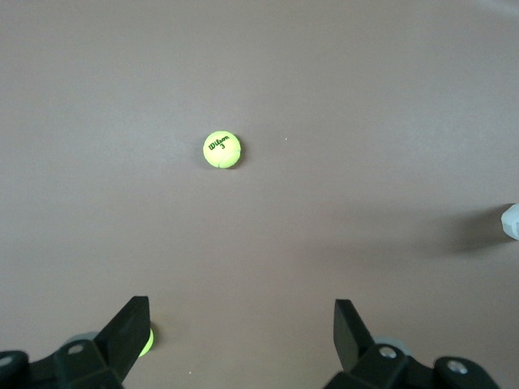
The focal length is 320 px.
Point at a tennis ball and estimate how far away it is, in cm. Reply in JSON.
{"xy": [222, 149], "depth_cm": 56.3}
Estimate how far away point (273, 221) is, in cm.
63.1
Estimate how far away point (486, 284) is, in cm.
62.5
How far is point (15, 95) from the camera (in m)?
0.63
